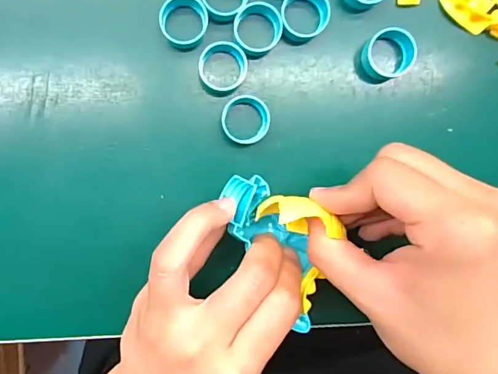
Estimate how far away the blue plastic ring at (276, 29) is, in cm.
23.3
